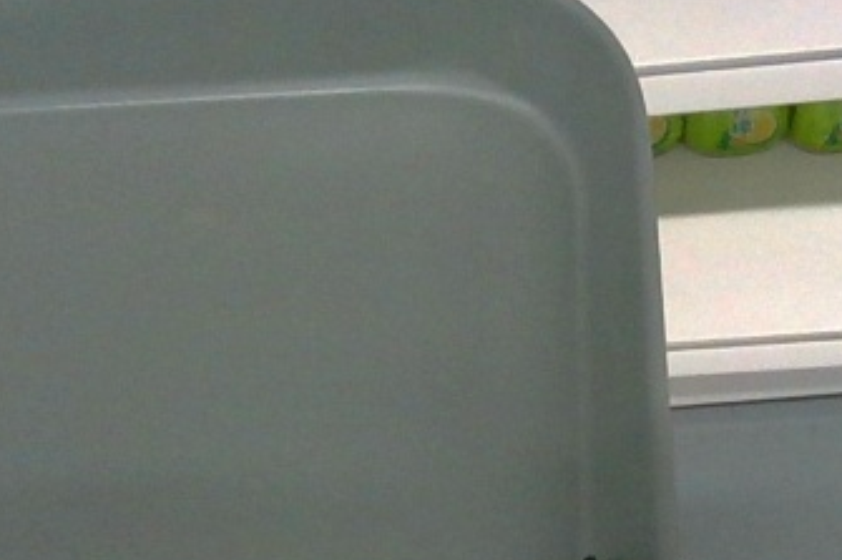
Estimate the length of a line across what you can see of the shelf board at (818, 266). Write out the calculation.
Real size ≈ 22.3 cm
Endpoints: (810, 154), (828, 390)
Size in the image = √((828 − 810)² + (390 − 154)²) = 237 px
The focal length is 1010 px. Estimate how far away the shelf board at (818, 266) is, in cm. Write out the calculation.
Distance from the camera = focal length × real size ÷ size in the image = 1010 × 22.3 ÷ 237 = 95.0 cm
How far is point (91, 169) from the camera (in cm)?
14.1
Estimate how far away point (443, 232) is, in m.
0.131
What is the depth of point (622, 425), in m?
0.108
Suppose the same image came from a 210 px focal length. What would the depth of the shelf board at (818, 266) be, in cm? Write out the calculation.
Distance from the camera = focal length × real size ÷ size in the image = 210 × 22.3 ÷ 237 = 19.8 cm
